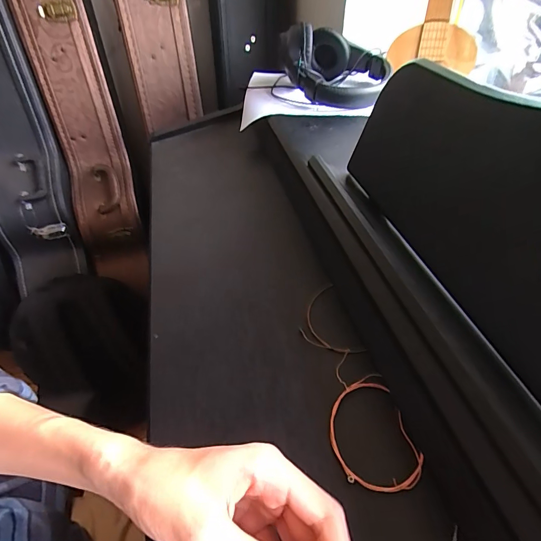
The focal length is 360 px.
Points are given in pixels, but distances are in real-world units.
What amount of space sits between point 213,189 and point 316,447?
1.319ft

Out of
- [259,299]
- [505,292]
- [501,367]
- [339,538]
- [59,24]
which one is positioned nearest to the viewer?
[339,538]

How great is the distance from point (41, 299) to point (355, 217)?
0.84 meters

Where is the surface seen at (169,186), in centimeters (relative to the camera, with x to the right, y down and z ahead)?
(-15.7, -13.0, 55.5)

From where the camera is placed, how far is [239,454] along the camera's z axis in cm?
20.0

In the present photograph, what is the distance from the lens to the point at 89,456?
0.715ft

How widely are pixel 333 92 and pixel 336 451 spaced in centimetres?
49.5

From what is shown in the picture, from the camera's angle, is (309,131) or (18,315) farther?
(18,315)

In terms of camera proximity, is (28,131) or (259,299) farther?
(28,131)

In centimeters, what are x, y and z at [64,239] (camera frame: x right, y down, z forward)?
(-53.7, -8.2, 93.0)

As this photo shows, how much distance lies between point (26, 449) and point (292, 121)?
1.693ft

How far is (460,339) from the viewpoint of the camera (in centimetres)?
23.4

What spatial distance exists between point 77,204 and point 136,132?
1.307 feet

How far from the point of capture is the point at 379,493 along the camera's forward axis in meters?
0.23

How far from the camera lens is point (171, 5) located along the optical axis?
2.752ft

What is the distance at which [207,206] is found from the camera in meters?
0.53

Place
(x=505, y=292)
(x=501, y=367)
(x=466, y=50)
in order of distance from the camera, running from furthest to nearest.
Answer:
(x=466, y=50)
(x=505, y=292)
(x=501, y=367)

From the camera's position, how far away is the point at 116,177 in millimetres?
953

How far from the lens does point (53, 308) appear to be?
2.861ft

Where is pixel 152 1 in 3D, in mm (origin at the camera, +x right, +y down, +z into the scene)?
(-284, -646, 855)

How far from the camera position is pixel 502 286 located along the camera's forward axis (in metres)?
0.45

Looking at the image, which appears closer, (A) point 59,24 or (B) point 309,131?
(B) point 309,131

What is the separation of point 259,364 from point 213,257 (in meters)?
0.19
